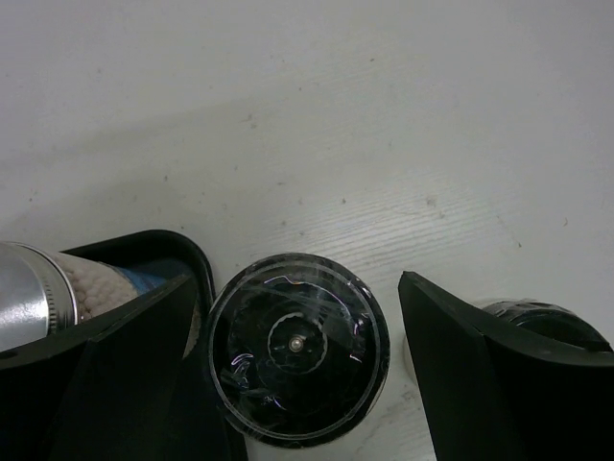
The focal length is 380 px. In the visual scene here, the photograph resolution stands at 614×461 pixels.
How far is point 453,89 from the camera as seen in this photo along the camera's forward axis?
0.29 meters

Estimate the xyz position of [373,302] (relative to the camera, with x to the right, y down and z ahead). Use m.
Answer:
(0.021, 0.023, 0.125)

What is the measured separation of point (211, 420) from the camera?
0.787ft

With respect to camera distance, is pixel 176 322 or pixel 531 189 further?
pixel 531 189

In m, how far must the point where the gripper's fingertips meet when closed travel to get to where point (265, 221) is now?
0.13

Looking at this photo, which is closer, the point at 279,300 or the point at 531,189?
the point at 279,300

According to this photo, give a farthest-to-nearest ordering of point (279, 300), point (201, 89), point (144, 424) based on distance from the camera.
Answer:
point (201, 89)
point (279, 300)
point (144, 424)

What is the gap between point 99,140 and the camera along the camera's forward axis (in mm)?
288

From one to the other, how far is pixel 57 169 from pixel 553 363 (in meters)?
0.33

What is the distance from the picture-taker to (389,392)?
9.53 inches

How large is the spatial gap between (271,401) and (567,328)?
11.3cm

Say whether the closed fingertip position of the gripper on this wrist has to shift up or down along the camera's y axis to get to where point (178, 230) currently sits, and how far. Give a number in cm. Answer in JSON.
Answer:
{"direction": "up", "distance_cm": 2.2}

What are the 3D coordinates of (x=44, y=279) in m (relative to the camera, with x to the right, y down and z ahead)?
(-0.081, 0.014, 0.115)

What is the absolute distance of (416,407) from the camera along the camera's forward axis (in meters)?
0.24

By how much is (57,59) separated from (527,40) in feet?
1.25

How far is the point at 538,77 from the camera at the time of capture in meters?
0.29

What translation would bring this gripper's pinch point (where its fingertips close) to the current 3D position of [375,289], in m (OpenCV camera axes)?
(0.050, 0.019, 0.108)

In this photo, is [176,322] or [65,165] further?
[65,165]

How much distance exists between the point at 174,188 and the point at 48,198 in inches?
3.78

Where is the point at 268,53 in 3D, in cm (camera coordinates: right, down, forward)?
(-3.2, -14.4, 30.0)

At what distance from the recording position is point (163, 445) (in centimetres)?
23.8

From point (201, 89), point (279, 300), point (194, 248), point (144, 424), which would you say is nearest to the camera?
point (144, 424)

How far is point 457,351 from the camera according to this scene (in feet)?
0.30

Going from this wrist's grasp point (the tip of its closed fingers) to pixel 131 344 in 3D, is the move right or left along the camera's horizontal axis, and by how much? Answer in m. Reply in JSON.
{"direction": "left", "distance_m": 0.041}

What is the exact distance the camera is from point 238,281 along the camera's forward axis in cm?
12.9

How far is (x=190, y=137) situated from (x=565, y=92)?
0.944 feet

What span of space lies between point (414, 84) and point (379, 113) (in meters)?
0.04
